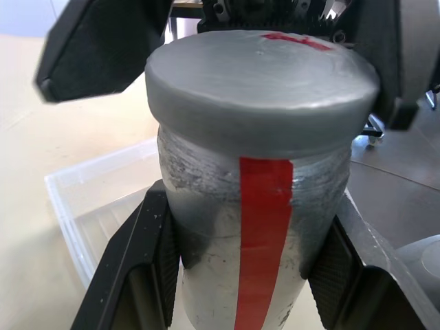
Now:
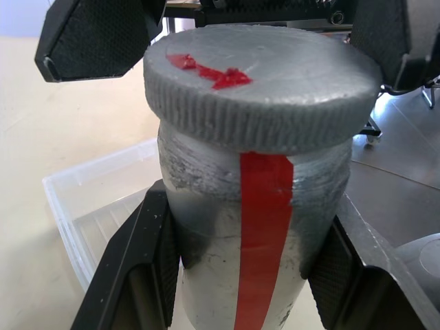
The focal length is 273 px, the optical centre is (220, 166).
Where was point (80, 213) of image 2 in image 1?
[81, 211]
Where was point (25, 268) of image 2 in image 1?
[27, 266]
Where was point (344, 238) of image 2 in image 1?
on the gripper
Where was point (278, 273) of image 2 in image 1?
on the gripper
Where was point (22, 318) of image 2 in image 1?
[23, 315]
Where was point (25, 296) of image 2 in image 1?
[27, 294]
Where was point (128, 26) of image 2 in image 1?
moved
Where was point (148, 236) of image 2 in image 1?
on the gripper
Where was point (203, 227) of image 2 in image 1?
on the gripper
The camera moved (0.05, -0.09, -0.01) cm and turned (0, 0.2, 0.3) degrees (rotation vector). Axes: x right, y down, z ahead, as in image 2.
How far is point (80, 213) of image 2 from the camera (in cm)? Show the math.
Same point in image 1: (81, 211)
Lens distortion: small
Corrected for the turn = (81, 211) rotated by (0, -0.2, -0.3) degrees = (80, 212)
Disparity in y = 212 − 213 = -1 px, too small to triangulate
Depth by eye ≈ 22.9 cm
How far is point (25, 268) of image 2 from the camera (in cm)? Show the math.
Same point in image 1: (27, 266)
Lens distortion: small
Corrected for the turn = (27, 266) rotated by (0, -0.2, -0.3) degrees = (26, 267)
Disparity in x = 26 − 25 = 1 px, too small to triangulate
Depth by eye ≈ 19.5 cm
